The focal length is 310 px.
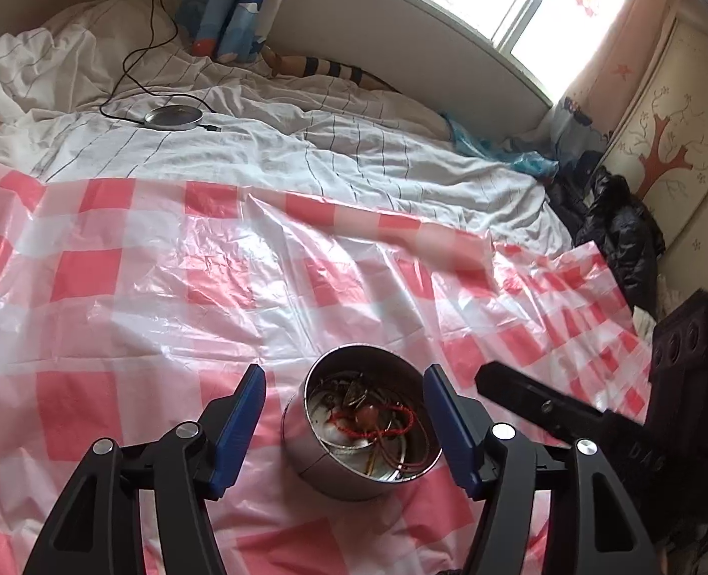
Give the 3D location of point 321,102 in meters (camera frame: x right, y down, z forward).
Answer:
(-0.071, -0.431, 0.627)

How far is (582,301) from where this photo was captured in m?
0.575

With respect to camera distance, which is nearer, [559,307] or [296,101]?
[559,307]

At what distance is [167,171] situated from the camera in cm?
28.6

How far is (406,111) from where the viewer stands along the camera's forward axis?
812mm

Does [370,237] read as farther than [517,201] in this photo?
No

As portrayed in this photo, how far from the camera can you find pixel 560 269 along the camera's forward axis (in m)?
0.617

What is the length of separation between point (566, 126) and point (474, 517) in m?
1.346

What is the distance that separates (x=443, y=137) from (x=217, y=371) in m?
0.928

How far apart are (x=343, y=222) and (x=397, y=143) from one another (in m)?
0.376

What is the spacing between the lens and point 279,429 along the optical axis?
18.0 cm

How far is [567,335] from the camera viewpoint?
409 mm

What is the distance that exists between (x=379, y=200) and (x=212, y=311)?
0.301m

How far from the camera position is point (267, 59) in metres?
0.634

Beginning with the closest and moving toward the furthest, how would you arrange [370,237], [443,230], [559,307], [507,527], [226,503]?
[507,527]
[226,503]
[370,237]
[443,230]
[559,307]

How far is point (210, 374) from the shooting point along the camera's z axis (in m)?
0.175

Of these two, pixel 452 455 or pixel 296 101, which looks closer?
pixel 452 455

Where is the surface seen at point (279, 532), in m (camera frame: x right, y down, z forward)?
(-0.041, 0.140, 0.131)

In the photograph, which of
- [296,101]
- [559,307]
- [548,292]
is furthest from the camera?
[296,101]

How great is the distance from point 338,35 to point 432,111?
0.395 metres

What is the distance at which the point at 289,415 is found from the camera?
17.7 cm

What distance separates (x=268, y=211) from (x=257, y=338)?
0.500ft

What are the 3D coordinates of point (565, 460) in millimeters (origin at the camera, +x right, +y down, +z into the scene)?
(65, 52, 66)
